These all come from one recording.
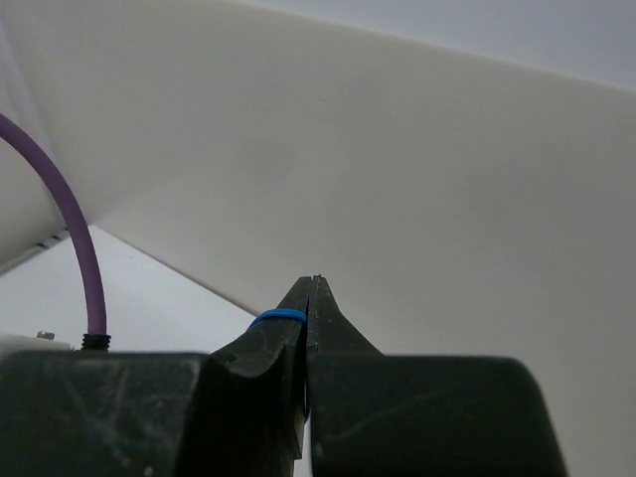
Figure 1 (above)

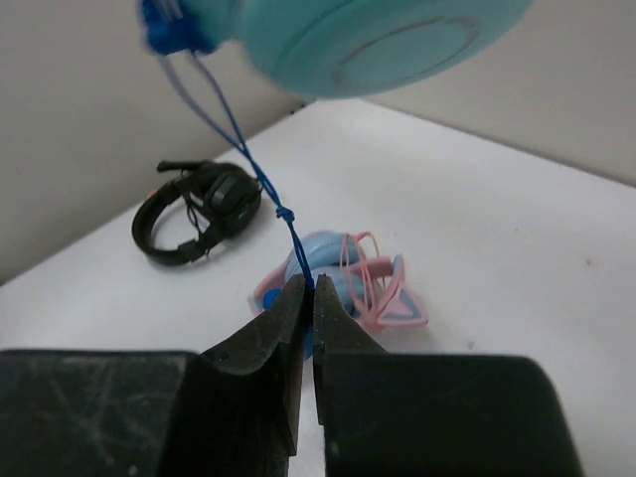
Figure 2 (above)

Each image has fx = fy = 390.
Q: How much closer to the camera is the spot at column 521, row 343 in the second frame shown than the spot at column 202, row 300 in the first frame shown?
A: 0.342 m
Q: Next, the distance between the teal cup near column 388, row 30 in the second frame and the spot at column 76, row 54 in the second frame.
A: 0.650 m
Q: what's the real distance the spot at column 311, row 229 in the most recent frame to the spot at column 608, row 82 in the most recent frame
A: 0.389 m
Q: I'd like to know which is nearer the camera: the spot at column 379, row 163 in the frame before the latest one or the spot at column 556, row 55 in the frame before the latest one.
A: the spot at column 556, row 55 in the frame before the latest one
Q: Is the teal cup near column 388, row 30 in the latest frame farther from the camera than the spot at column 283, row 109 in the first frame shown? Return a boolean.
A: false
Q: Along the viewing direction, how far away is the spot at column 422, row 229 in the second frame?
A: 0.493 m
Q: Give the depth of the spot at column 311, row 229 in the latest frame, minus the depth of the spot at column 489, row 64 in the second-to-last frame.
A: 0.197 m
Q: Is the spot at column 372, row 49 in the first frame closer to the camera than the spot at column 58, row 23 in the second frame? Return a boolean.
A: true
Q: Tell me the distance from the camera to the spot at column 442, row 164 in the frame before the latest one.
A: 0.398 m
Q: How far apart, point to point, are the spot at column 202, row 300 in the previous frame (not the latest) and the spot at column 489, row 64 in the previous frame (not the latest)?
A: 0.587 m
